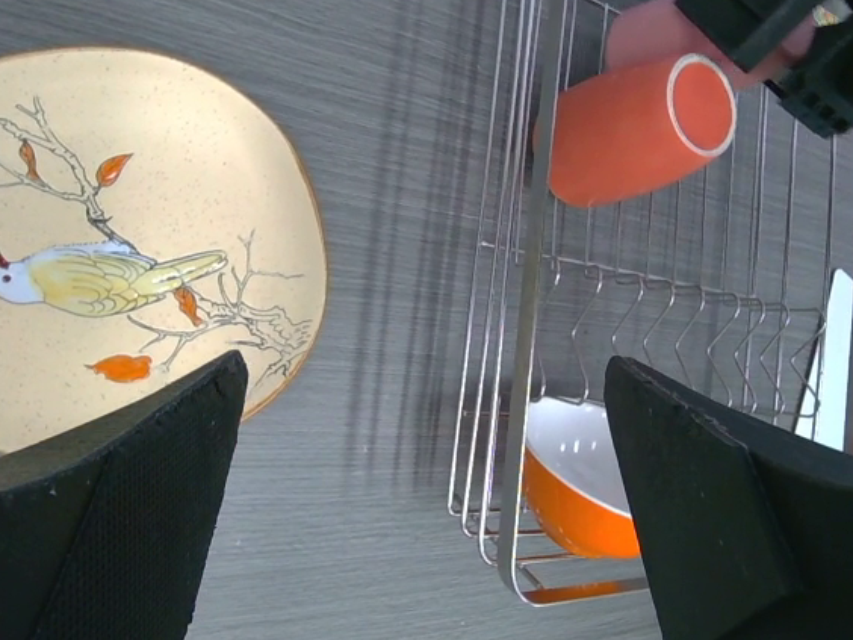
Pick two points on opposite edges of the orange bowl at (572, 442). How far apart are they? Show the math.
Real size ≈ 9.5 cm
Opposite edges: (551, 398), (590, 555)
Apparent size = sqrt((590 - 551)^2 + (555 - 398)^2) = 162 px
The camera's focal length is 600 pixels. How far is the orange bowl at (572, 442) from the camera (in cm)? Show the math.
Distance from the camera = focal length * real size / apparent size = 600 * 9.5 / 162 = 35.2 cm
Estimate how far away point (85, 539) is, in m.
0.08
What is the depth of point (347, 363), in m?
0.36
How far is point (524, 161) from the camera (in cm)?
42.4
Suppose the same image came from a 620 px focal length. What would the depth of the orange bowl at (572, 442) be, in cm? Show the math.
Distance from the camera = focal length * real size / apparent size = 620 * 9.5 / 162 = 36.4 cm
